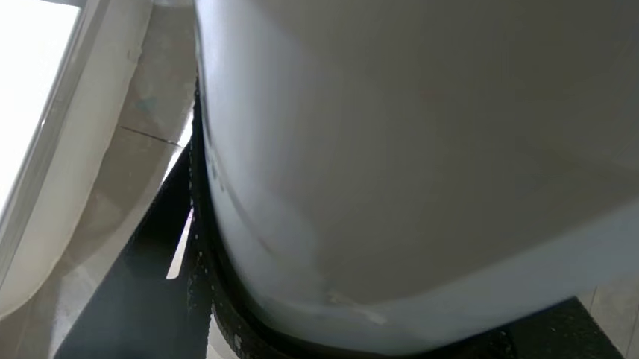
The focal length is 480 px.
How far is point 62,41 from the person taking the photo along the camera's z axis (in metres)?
0.262

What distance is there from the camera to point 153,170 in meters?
0.644

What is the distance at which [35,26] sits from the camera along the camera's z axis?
0.837ft

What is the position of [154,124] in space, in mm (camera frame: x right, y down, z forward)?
(-242, -82, 682)

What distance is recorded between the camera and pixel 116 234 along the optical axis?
60.7 cm

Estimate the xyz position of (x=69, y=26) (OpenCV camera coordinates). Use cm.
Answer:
(-14.4, -8.8, 26.2)

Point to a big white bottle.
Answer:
[434,121]

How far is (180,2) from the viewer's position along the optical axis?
689 mm

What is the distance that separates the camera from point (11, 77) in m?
0.257

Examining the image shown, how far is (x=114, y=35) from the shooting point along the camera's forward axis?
24.88 inches

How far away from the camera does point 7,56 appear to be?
0.253 meters
